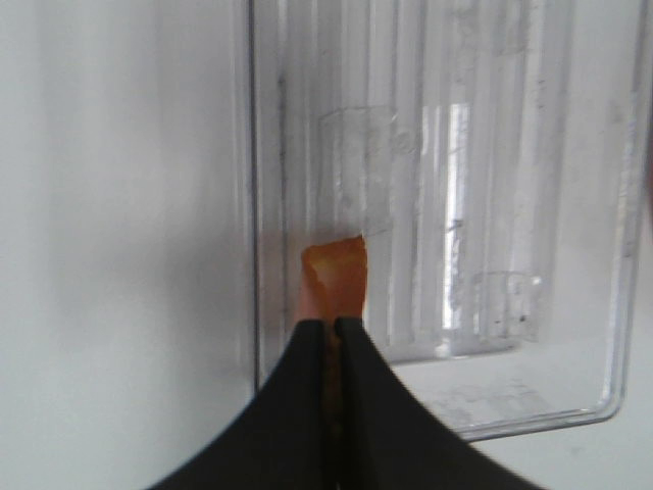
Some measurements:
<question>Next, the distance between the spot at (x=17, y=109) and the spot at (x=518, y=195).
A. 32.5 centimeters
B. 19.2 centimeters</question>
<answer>B</answer>
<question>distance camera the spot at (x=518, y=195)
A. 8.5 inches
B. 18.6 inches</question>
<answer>A</answer>
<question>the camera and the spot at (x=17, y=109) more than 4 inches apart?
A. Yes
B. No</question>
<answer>A</answer>
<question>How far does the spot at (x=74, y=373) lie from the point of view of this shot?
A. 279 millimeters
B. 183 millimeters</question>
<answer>B</answer>
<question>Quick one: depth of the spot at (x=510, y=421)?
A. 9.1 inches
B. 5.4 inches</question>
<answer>A</answer>
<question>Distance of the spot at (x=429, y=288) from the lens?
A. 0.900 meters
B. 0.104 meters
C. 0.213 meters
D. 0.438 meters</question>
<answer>C</answer>
